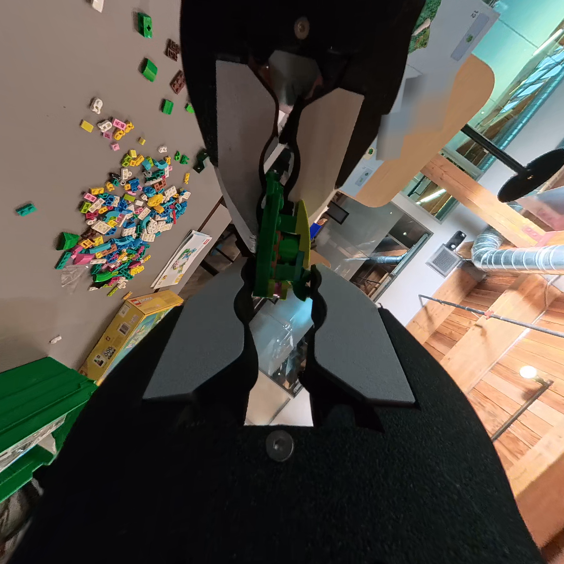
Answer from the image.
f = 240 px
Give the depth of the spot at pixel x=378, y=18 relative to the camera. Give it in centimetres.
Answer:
Approximately 8.8 cm.
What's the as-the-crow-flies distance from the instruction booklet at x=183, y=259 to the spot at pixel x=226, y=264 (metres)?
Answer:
About 3.317 m.
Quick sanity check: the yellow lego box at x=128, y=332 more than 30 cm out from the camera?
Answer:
yes
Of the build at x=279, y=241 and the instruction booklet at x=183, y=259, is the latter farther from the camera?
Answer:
yes
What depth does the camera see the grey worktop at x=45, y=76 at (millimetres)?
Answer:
Somewhere near 213 mm.
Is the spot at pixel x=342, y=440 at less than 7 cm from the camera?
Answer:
yes
